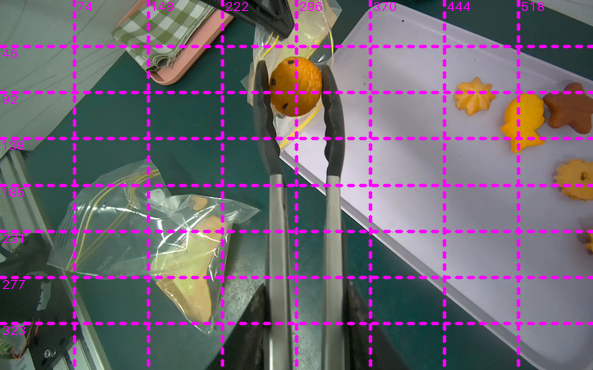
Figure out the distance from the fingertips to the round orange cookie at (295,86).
10.4 cm
